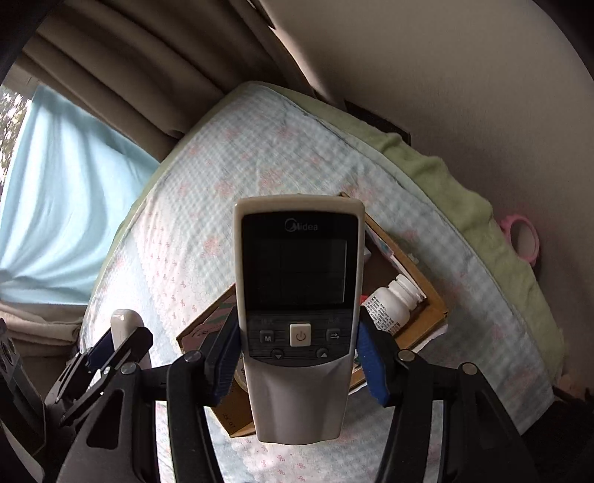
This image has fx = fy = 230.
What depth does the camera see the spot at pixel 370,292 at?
~0.286 m
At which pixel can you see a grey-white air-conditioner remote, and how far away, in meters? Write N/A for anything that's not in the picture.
299,297, 0.098 m
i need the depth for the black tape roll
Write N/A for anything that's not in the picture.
N/A
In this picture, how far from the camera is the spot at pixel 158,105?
~0.479 m
